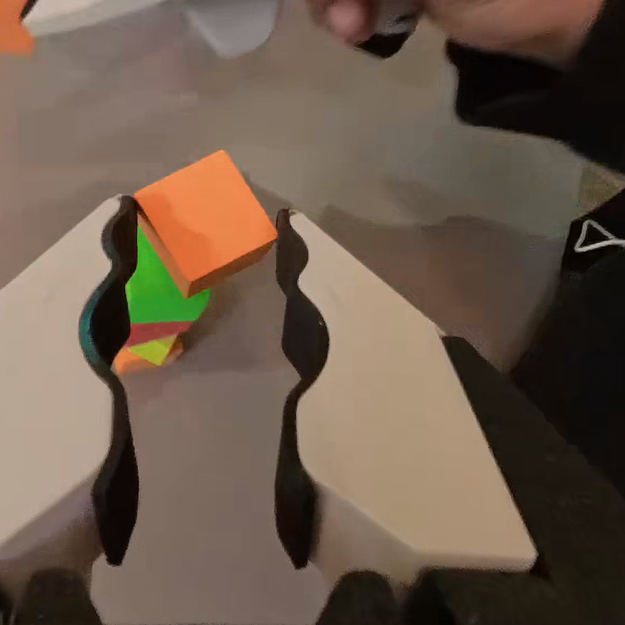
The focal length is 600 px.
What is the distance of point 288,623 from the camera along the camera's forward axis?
256 mm

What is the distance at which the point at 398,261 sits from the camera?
339 mm

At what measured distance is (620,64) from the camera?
0.760ft

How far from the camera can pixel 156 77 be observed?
31.4 cm

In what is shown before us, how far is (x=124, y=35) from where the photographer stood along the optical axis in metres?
0.315

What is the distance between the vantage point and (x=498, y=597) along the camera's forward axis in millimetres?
66

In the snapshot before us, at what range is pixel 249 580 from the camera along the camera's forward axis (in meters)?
0.254

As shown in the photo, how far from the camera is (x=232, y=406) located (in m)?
0.274
